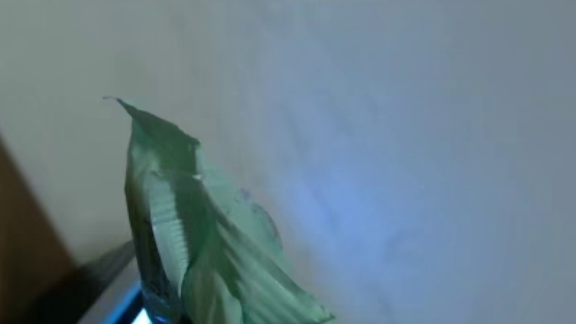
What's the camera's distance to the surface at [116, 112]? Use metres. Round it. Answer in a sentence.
The range from the camera to the surface at [116, 112] is 0.23 m.

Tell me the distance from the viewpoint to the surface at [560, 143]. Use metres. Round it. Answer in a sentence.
The surface at [560, 143] lies at roughly 0.23 m from the camera.

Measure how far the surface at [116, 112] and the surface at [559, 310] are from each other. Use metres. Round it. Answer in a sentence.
Between the surface at [116, 112] and the surface at [559, 310], the distance is 0.25 m.

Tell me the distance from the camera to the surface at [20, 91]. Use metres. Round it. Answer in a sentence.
Looking through the camera, the surface at [20, 91] is about 0.22 m away.

